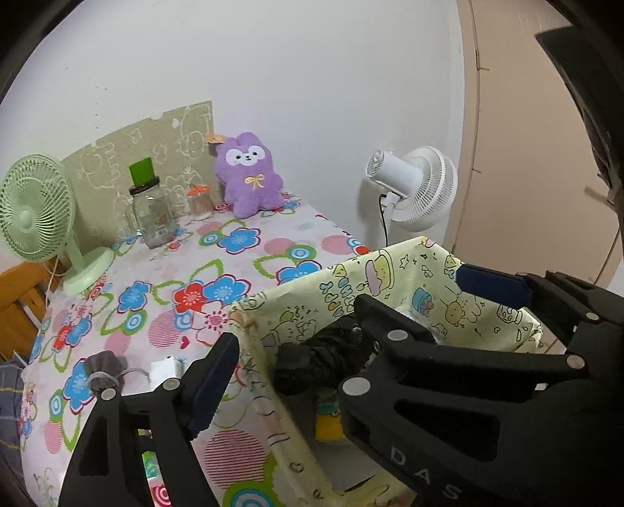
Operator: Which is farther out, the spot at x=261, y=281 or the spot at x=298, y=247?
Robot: the spot at x=298, y=247
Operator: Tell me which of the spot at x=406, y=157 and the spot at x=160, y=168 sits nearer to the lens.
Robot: the spot at x=160, y=168
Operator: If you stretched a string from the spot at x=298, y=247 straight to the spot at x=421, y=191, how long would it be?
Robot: ~0.450 metres
